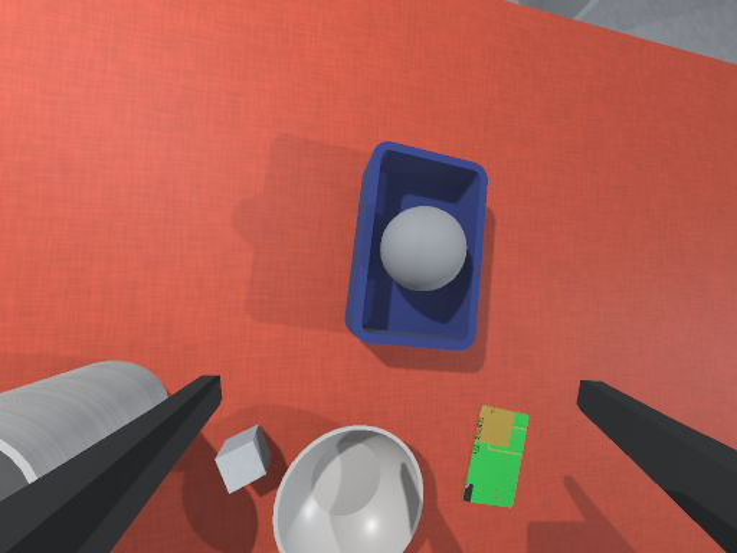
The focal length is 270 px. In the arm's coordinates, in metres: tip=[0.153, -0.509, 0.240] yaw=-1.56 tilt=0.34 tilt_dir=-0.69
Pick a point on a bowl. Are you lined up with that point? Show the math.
Bowl: pixel (350, 494)
Going straight down, the gripper lands at: (338, 328)
Error right in the image ≈ 0.012 m
Error up in the image ≈ -0.135 m
Image right, in the arm's axes = (cos(yaw), sin(yaw)) = (cos(-1.56), sin(-1.56)) = (0.011, -1.000)
Image up, in the arm's axes = (-sin(yaw), cos(yaw)) = (1.000, 0.011)
Move = error right · image right + error up · image up = 0.012 · (0.011, -1.000) + (-0.135) · (1.000, 0.011) = (-0.135, -0.013) m
New position = tip + move = (0.153, -0.509) + (-0.135, -0.013) = (0.018, -0.522) m
Distance to move = √((-0.135)² + (-0.013)²) = 0.136 m
Lined up (within 0.02 m)? 0.136 ≥ 0.02, so no
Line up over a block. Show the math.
Block: pixel (243, 458)
Going straight down, the gripper lands at: (338, 328)
Error right in the image ≈ -0.067 m
Error up in the image ≈ -0.085 m
Image right, in the arm's axes = (cos(yaw), sin(yaw)) = (cos(-1.56), sin(-1.56)) = (0.011, -1.000)
Image up, in the arm's axes = (-sin(yaw), cos(yaw)) = (1.000, 0.011)
Move = error right · image right + error up · image up = -0.067 · (0.011, -1.000) + (-0.085) · (1.000, 0.011) = (-0.086, 0.066) m
New position = tip + move = (0.153, -0.509) + (-0.086, 0.066) = (0.067, -0.443) m
Distance to move = √((-0.086)² + 0.066²) = 0.108 m
Lined up before the move (within 0.02 m)? 0.108 ≥ 0.02, so no
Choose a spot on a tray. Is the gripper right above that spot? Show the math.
Tray: pixel (387, 298)
Going straight down, the gripper lands at: (338, 328)
Error right in the image ≈ 0.043 m
Error up in the image ≈ 0.026 m
Image right, in the arm's axes = (cos(yaw), sin(yaw)) = (cos(-1.56), sin(-1.56)) = (0.011, -1.000)
Image up, in the arm's axes = (-sin(yaw), cos(yaw)) = (1.000, 0.011)
Move = error right · image right + error up · image up = 0.043 · (0.011, -1.000) + 0.026 · (1.000, 0.011) = (0.026, -0.043) m
New position = tip + move = (0.153, -0.509) + (0.026, -0.043) = (0.179, -0.552) m
Distance to move = √(0.026² + (-0.043)²) = 0.050 m
Lined up (within 0.02 m)? 0.050 ≥ 0.02, so no
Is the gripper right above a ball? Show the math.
Ball: pixel (423, 248)
Going straight down, the gripper lands at: (338, 328)
Error right in the image ≈ 0.049 m
Error up in the image ≈ 0.060 m
Image right, in the arm's axes = (cos(yaw), sin(yaw)) = (cos(-1.56), sin(-1.56)) = (0.011, -1.000)
Image up, in the arm's axes = (-sin(yaw), cos(yaw)) = (1.000, 0.011)
Move = error right · image right + error up · image up = 0.049 · (0.011, -1.000) + 0.060 · (1.000, 0.011) = (0.061, -0.048) m
New position = tip + move = (0.153, -0.509) + (0.061, -0.048) = (0.214, -0.557) m
Distance to move = √(0.061² + (-0.048)²) = 0.078 m
Lined up (within 0.02 m)? 0.078 ≥ 0.02, so no
